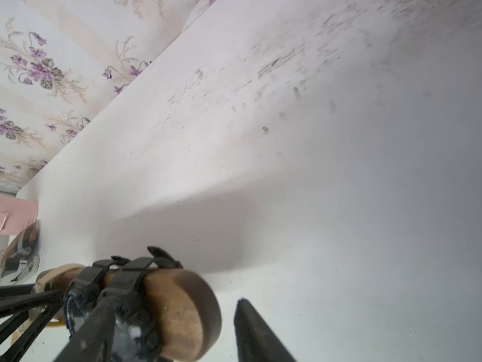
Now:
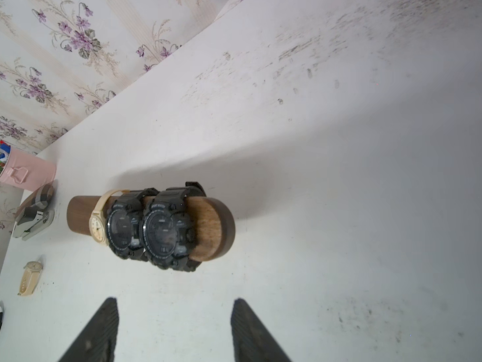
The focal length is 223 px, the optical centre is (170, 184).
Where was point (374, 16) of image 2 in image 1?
[369, 14]
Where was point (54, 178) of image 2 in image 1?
[36, 219]
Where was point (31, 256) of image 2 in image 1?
hidden
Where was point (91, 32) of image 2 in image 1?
[49, 61]
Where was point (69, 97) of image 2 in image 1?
[40, 130]
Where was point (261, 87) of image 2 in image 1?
[241, 112]
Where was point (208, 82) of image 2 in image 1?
[182, 106]
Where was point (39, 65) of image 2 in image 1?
[0, 103]
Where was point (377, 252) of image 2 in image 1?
[415, 347]
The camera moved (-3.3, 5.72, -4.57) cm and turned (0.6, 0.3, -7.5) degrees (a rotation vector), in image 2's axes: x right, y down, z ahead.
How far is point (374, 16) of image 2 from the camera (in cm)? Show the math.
Same point in image 1: (369, 14)
Lens distortion: small, but non-square pixels can throw off triangulation
Estimated depth ≈ 22.9 cm
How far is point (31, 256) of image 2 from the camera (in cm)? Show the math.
Same point in image 1: hidden, so can't triangulate
Estimated depth ≈ 55.8 cm
